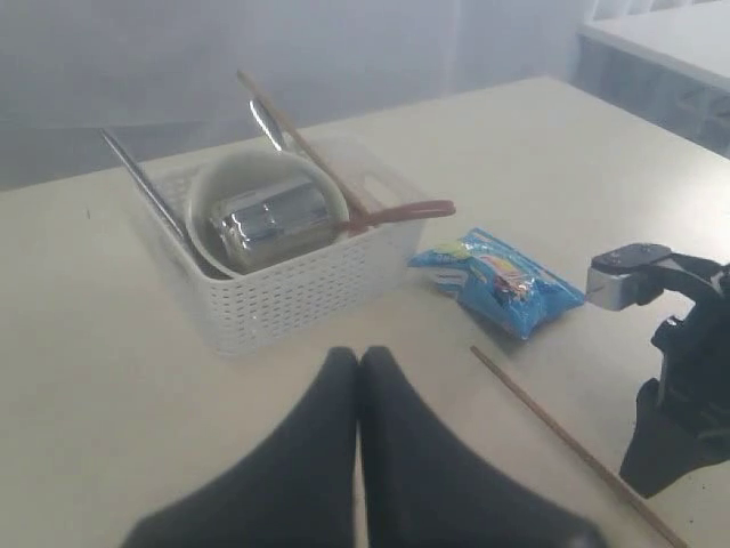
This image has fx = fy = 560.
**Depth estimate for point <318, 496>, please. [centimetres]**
6.2 centimetres

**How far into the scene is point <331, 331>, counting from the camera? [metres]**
0.475 metres

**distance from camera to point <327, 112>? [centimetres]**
101.5 centimetres

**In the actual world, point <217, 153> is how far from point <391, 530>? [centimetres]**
68.0 centimetres

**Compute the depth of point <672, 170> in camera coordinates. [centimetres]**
80.5 centimetres

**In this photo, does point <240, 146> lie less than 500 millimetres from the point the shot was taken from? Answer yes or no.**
no

